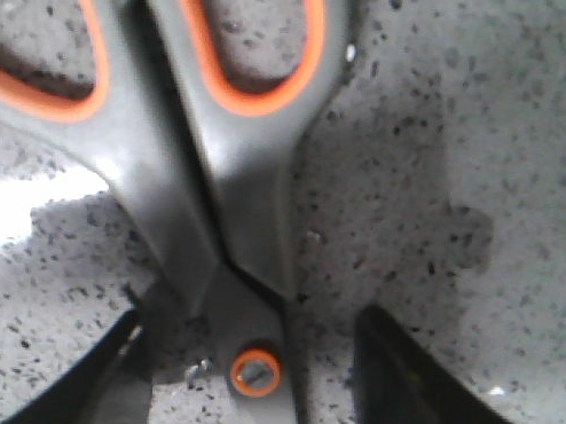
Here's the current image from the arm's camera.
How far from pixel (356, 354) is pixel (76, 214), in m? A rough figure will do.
0.06 metres
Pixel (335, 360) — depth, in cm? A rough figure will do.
13 centimetres
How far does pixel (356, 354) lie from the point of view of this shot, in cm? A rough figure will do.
12 centimetres
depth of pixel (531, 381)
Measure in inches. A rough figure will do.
5 inches
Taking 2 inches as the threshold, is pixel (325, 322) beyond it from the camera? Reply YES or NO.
YES
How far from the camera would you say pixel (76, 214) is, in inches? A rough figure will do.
5 inches
